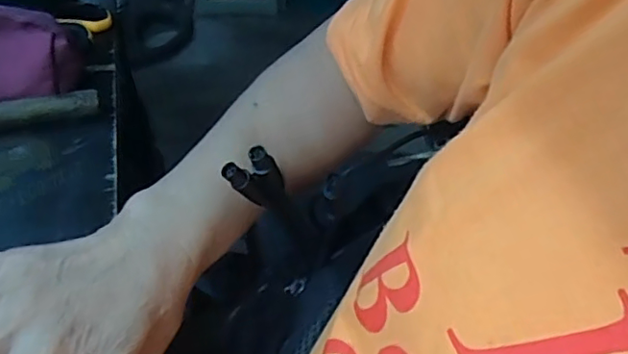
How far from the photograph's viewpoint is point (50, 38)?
1.343 feet

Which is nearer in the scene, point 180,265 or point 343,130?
point 180,265

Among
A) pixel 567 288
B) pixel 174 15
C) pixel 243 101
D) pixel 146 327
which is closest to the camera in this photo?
pixel 567 288

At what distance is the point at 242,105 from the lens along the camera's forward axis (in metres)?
0.357

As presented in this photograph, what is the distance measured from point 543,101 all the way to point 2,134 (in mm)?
370

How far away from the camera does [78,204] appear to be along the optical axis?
0.385m

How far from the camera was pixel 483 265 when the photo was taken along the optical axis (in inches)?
8.32

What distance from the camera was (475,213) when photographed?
0.716 ft

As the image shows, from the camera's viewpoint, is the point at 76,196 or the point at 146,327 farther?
the point at 76,196

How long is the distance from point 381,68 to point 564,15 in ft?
0.464

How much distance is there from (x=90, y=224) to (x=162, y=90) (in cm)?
125.3

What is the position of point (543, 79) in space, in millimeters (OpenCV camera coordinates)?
(75, -34, 205)

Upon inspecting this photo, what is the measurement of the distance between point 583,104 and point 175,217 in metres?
0.196

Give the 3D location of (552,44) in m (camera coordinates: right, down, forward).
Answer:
(0.082, -0.047, 0.214)

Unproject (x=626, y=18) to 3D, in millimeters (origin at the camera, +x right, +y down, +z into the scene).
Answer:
(92, -48, 185)

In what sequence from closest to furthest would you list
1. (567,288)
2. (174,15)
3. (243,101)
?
(567,288)
(243,101)
(174,15)

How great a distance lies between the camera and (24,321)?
25.6 centimetres

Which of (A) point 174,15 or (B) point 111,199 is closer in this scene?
(B) point 111,199

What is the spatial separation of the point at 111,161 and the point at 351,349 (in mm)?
243

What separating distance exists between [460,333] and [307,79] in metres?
0.201

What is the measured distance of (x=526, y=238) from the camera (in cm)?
20.3

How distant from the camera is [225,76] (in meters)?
1.697

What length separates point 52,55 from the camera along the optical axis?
0.414 metres
